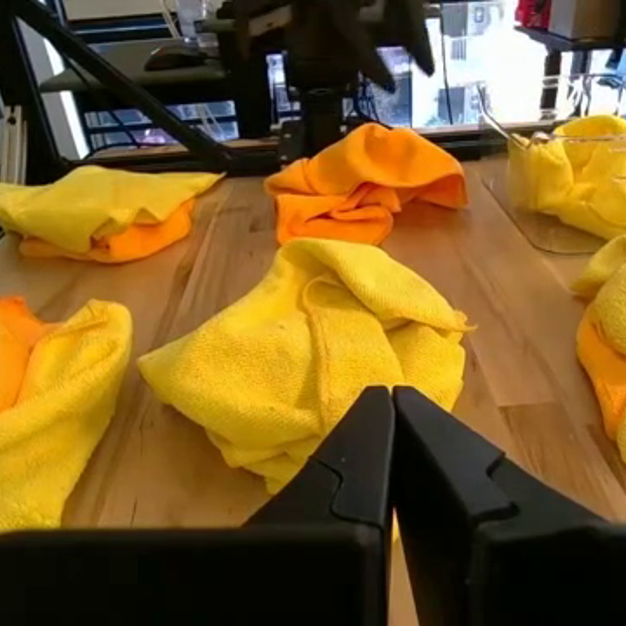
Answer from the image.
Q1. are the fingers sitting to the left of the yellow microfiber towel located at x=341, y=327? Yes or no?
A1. no

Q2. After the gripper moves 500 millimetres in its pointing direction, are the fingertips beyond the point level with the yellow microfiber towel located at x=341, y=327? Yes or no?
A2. yes

